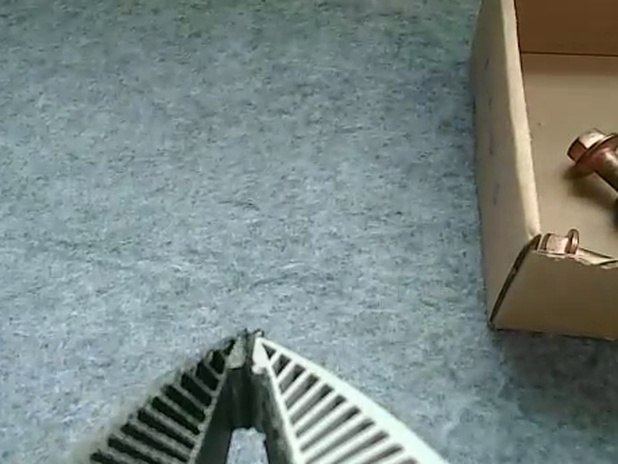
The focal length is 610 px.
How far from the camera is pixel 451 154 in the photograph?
26.4cm

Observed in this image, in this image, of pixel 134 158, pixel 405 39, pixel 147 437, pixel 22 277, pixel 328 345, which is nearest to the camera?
pixel 147 437

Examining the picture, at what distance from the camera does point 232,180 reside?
0.259 m

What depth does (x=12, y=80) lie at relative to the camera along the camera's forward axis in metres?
0.307

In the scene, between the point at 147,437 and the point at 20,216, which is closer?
the point at 147,437

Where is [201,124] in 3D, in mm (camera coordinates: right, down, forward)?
(-50, -49, 281)

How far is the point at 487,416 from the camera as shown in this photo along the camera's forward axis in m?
0.194

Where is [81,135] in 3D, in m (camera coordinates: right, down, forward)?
(-0.105, -0.045, 0.280)

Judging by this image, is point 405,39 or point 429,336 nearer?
point 429,336

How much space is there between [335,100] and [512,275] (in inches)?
5.32

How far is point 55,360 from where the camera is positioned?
21.0cm

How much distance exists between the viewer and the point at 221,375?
0.113m

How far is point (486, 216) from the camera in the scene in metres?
0.231

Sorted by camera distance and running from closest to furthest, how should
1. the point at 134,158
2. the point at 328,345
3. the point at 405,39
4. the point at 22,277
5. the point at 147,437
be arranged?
the point at 147,437 < the point at 328,345 < the point at 22,277 < the point at 134,158 < the point at 405,39

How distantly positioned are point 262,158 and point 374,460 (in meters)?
0.190

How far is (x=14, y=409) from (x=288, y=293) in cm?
10.1

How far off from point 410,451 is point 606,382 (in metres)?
0.135

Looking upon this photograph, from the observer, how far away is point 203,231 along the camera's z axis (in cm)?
24.3

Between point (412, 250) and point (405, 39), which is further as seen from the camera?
point (405, 39)

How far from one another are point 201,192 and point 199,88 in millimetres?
68

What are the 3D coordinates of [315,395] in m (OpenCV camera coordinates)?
(0.001, 0.028, 0.104)

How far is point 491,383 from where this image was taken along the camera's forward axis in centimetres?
20.0

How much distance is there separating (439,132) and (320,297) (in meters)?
0.099
